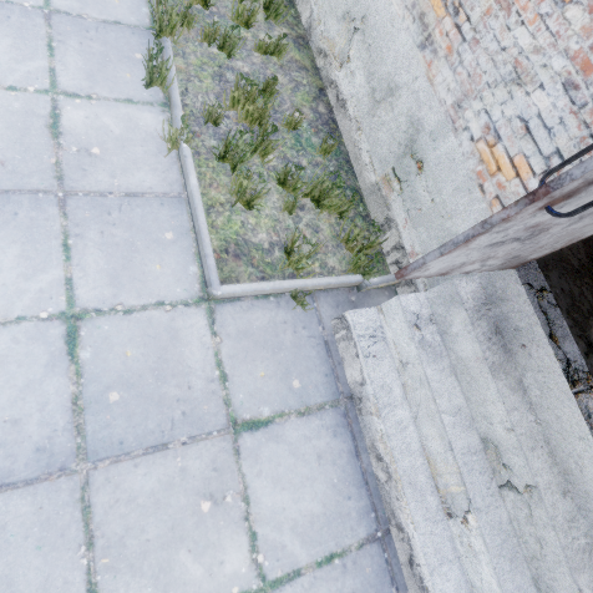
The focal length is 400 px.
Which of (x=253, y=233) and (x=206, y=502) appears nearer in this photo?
(x=206, y=502)

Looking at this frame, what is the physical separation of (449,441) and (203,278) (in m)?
2.23

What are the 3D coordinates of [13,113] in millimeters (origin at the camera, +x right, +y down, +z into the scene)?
(-2283, -1471, 2964)

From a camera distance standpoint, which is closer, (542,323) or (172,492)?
(172,492)

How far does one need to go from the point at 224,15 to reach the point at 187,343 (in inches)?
156

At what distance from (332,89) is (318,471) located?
164 inches

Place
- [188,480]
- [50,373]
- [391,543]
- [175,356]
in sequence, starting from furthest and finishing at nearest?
[391,543], [175,356], [188,480], [50,373]

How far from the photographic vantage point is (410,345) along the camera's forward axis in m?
3.28

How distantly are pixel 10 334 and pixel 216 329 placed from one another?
55.0 inches

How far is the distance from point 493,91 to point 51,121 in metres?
3.53

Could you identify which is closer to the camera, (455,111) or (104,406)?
(104,406)

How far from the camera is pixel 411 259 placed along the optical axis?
3969mm

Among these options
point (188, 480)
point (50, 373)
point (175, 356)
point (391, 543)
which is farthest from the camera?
point (391, 543)

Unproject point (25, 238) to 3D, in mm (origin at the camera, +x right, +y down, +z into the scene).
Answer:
(-1960, -422, 2711)

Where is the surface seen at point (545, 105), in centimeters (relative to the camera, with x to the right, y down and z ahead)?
(168, -131, 281)

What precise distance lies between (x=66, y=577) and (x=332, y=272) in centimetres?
296

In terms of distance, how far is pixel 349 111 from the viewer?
451cm

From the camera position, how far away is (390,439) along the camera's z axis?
3.18 m

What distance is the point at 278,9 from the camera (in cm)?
471

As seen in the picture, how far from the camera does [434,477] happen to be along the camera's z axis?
3.22 meters

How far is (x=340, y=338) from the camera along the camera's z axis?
356cm

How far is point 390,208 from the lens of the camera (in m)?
4.13

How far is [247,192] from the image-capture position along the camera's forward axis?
3551 mm
